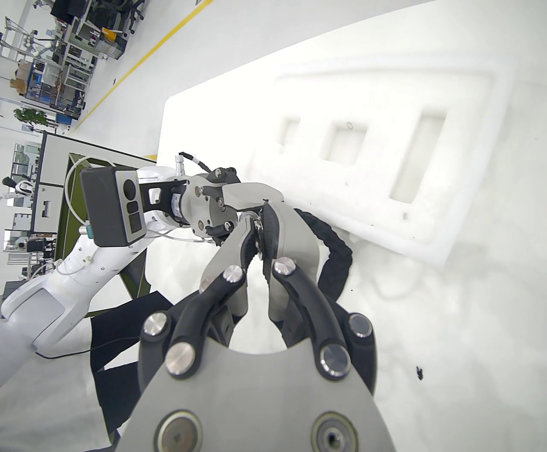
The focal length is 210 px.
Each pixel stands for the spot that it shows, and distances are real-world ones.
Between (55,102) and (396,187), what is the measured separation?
672.2 centimetres

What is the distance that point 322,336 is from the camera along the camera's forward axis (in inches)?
2.47

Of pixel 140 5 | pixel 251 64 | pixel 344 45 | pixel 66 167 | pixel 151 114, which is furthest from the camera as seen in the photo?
pixel 140 5

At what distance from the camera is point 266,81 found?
36.8 cm

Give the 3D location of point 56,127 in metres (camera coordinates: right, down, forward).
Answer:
(-4.953, -2.138, 4.426)

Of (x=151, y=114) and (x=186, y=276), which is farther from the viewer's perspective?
(x=151, y=114)

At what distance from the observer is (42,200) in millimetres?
1328

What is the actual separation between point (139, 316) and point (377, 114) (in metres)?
0.91

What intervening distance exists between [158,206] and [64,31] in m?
5.69

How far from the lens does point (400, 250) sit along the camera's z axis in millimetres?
207

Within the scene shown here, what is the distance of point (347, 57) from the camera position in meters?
0.28

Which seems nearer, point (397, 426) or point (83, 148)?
point (397, 426)

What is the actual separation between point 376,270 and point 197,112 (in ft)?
1.71

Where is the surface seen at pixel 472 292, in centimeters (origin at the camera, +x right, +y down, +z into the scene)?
(21.6, 7.8, 19.8)

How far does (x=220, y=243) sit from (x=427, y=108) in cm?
26.4

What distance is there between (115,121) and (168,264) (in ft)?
11.51

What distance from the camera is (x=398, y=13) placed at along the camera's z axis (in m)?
0.24

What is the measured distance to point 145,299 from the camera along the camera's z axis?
0.77 metres

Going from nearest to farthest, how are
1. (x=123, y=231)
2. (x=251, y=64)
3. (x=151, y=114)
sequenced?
(x=123, y=231) → (x=251, y=64) → (x=151, y=114)

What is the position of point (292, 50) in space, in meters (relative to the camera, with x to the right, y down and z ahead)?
(0.042, -0.289, 0.338)

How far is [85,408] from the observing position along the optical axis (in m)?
0.46

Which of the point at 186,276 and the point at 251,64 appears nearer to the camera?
the point at 251,64

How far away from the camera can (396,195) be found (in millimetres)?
221
